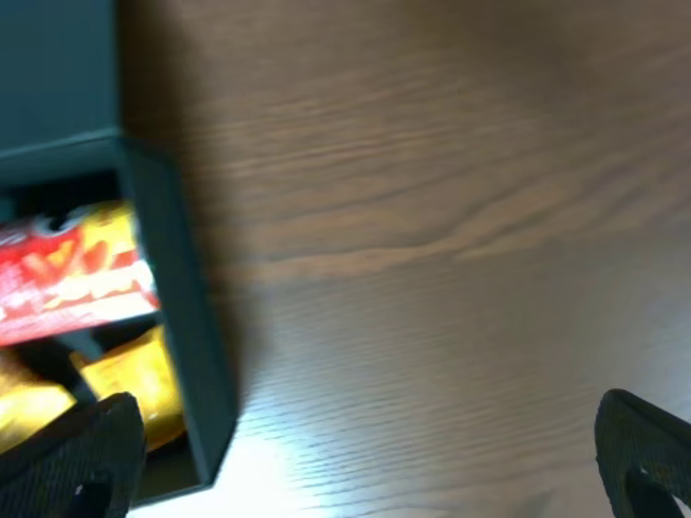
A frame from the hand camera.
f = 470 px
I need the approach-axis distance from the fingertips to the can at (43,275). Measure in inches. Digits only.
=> 4.6
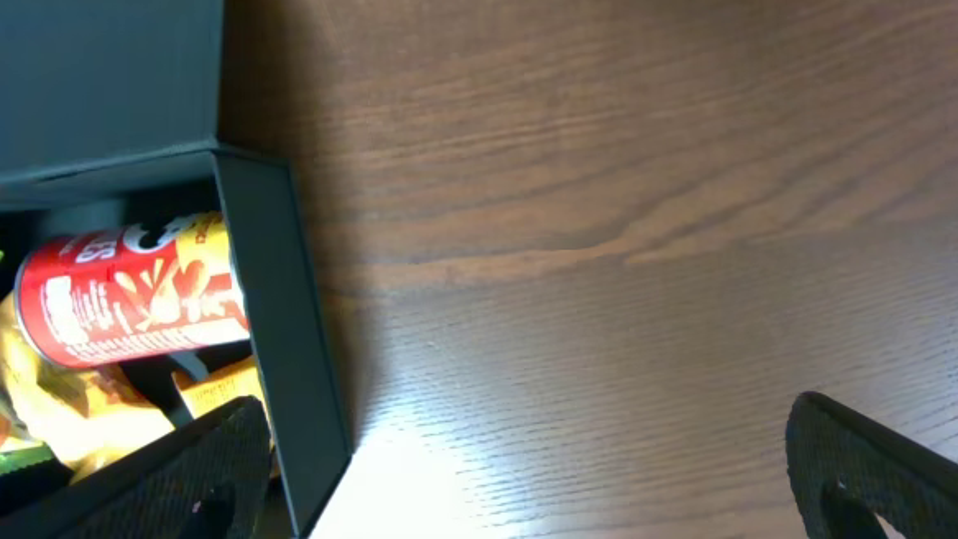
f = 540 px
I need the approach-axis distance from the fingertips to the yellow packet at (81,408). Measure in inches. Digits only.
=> 5.0
